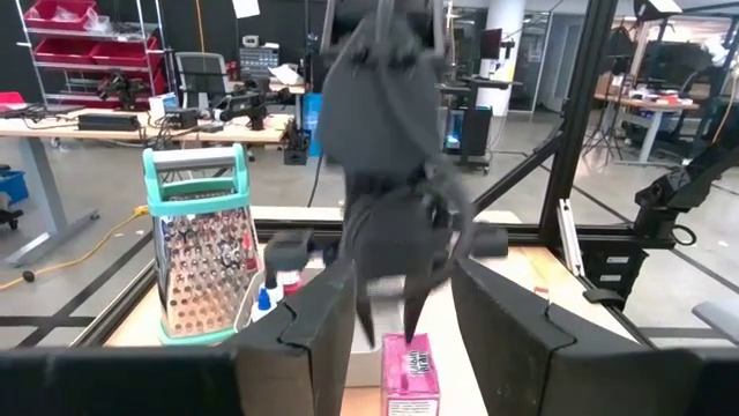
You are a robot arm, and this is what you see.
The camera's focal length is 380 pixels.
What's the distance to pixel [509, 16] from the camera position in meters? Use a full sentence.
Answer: The estimated depth of pixel [509, 16] from the camera is 4.3 m.
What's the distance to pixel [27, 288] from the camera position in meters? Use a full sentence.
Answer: The estimated depth of pixel [27, 288] from the camera is 2.0 m.
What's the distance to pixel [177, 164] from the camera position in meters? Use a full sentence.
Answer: The estimated depth of pixel [177, 164] from the camera is 0.4 m.
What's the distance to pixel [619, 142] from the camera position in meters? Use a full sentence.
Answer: The estimated depth of pixel [619, 142] from the camera is 4.7 m.
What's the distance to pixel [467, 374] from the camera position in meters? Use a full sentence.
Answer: The estimated depth of pixel [467, 374] from the camera is 0.5 m.
